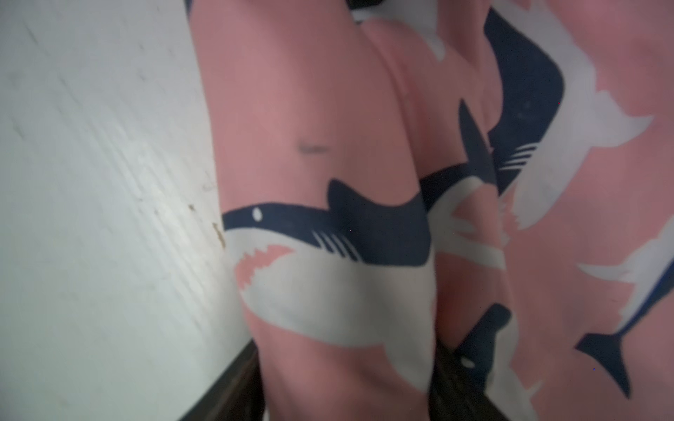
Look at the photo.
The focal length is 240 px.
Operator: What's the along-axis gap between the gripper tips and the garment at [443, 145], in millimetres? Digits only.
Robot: 16
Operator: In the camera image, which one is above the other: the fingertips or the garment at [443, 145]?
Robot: the garment at [443, 145]
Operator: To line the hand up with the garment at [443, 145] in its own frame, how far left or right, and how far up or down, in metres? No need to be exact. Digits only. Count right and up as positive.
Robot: 0.03, 0.07
